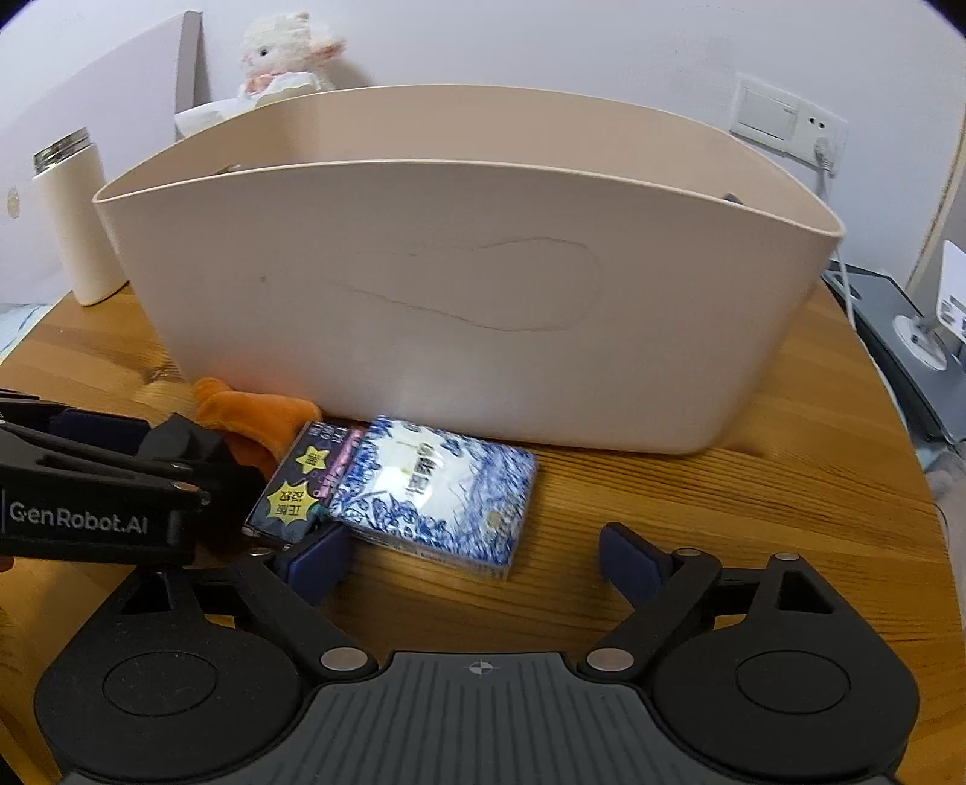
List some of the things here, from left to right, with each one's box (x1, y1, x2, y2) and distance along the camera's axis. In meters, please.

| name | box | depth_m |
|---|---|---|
| beige plastic bin | [95, 85, 843, 453] | 0.115 |
| orange plush toy | [193, 378, 322, 480] | 0.161 |
| black box with stars | [246, 422, 365, 543] | 0.146 |
| blue and white box | [329, 417, 537, 577] | 0.150 |
| white wall socket | [730, 75, 848, 171] | 0.385 |

